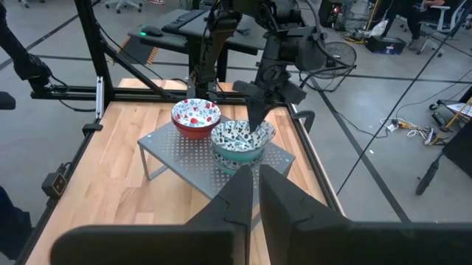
> Depth-wise, which is further back, the teal mini bowl located at (x=238, y=143) or the top red bowl located at (x=195, y=112)?
top red bowl
> Check whether the width of the top red bowl located at (x=195, y=112) is under 20cm. Yes or no?
yes
> Grasp planning: width of the teal mini bowl located at (x=238, y=143), in cm?
11.9
